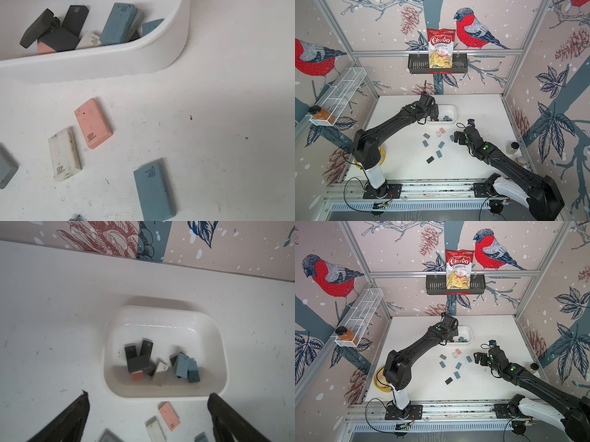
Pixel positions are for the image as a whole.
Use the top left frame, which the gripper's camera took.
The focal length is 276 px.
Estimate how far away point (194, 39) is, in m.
0.285
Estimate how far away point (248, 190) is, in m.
0.218
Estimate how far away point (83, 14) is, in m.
0.342
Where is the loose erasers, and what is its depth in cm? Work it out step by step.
Pixel: (154, 194)
Edge pixels: (138, 196), (170, 188)
Span in the image = √((170 − 138)² + (196 − 188)²) = 33 px
Actual span ≈ 2.8 cm
Distance from the camera = focal length × actual span / span in the image = 276 × 2.8 / 33 = 23.4 cm
